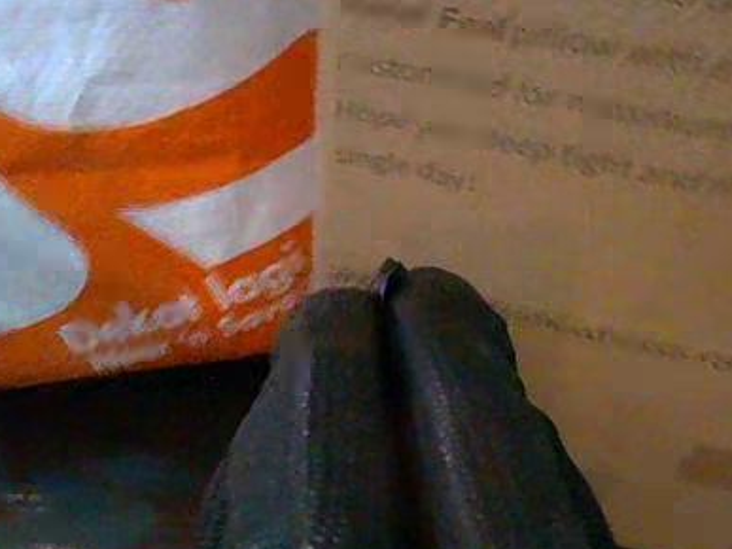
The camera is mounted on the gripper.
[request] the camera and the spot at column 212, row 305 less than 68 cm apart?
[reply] yes
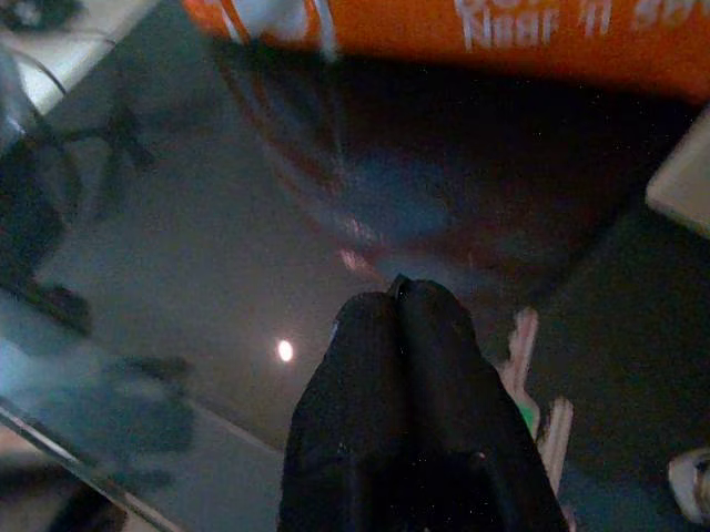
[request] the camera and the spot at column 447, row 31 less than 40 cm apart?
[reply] yes
